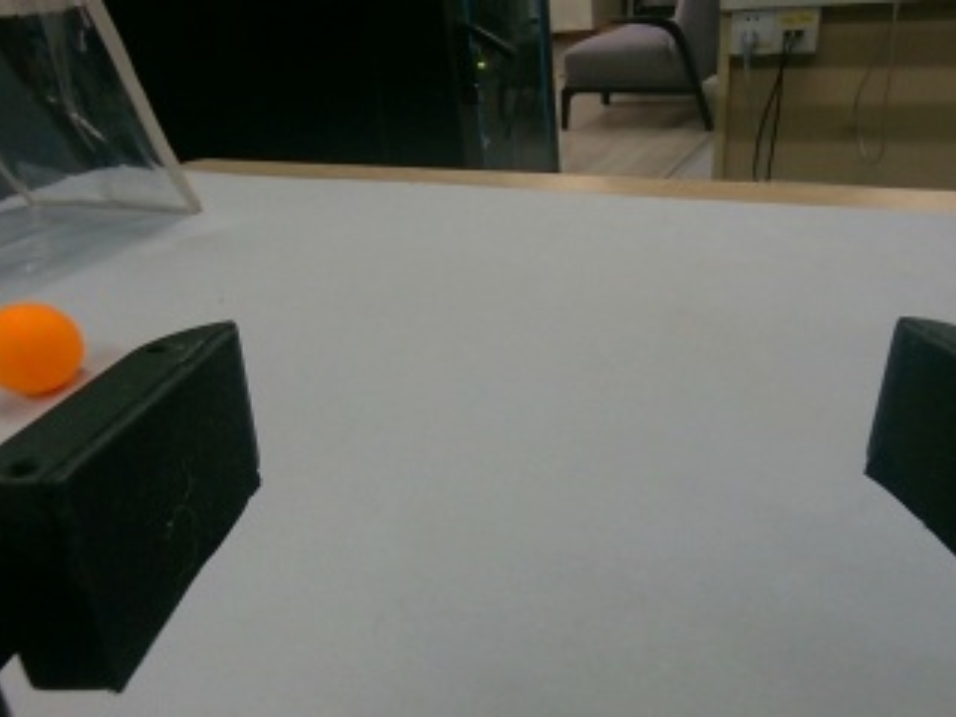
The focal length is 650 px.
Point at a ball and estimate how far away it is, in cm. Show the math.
Location: (28, 351)
Edge pixels: (28, 303), (28, 398)
Size in pixels = 398 - 303 = 95 px
Physical size ≈ 4.2 cm
Depth = focal length × physical size / size in pixels = 650 × 4.2 / 95 = 28.7 cm
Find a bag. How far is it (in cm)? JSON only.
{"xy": [4, 135], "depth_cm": 50.1}
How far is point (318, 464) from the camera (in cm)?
22.9
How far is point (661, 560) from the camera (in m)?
0.18
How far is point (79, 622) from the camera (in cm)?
5.9
